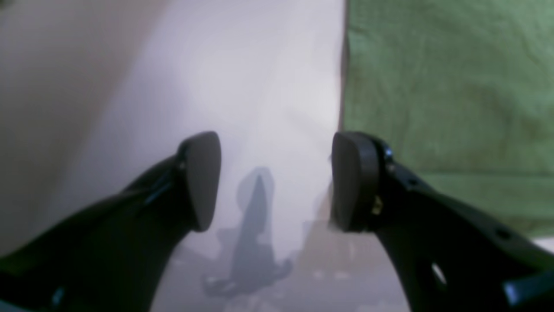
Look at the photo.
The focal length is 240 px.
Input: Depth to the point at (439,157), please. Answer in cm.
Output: It's roughly 20.5 cm from the lens.
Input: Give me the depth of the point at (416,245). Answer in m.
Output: About 0.070 m from the camera.
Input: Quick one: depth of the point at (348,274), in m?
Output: Somewhere near 0.197 m.
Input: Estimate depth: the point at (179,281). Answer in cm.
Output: Close to 19.5 cm.
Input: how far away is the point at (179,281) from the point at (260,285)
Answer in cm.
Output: About 6.8 cm.
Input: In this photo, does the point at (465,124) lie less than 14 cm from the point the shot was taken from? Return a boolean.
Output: false
